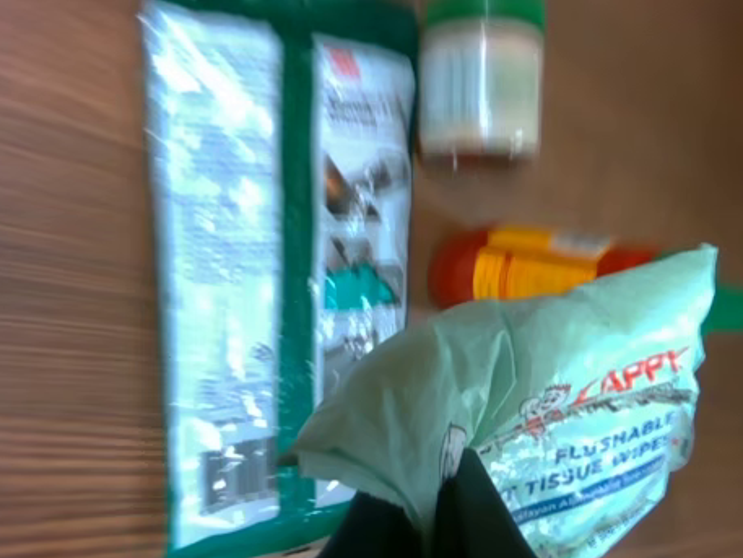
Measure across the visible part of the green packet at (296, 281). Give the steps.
True size ≈ 12.2 cm
Endpoints: (160, 288), (405, 277)
Size in pixels = sqrt((405 - 160)^2 + (288 - 277)^2) = 245 px
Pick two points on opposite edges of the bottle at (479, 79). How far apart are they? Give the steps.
True size ≈ 6.0 cm
Endpoints: (422, 78), (541, 82)
Size in pixels = sqrt((541 - 422)^2 + (82 - 78)^2) = 119 px
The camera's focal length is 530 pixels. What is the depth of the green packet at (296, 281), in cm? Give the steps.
Depth = focal length * true size / size in pixels = 530 * 12.2 / 245 = 26.4 cm
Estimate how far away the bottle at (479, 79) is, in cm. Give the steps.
Depth = focal length * true size / size in pixels = 530 * 6.0 / 119 = 26.7 cm
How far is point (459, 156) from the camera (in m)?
0.291
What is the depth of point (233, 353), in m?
0.245
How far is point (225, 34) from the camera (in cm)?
23.0
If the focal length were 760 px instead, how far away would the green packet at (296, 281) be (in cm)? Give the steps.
Depth = focal length * true size / size in pixels = 760 * 12.2 / 245 = 37.8 cm
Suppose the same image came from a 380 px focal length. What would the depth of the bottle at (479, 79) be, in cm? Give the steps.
Depth = focal length * true size / size in pixels = 380 * 6.0 / 119 = 19.2 cm
